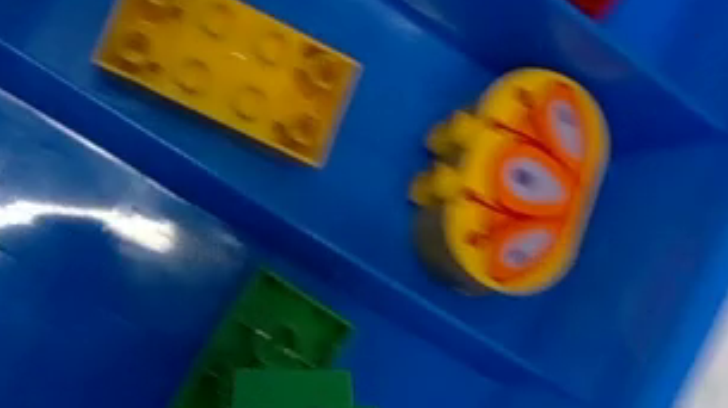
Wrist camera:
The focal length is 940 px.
Considering the gripper fingers open to 7 cm, is the yellow brick at pixel column 189, row 41 narrow enough to fit between them? Return JSON.
Answer:
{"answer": true}
Without touching the camera, which way should the yellow brick at pixel column 189, row 41 be moved sideways so that it's centred horizontally in the frame? Return JSON.
Answer:
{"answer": "right"}
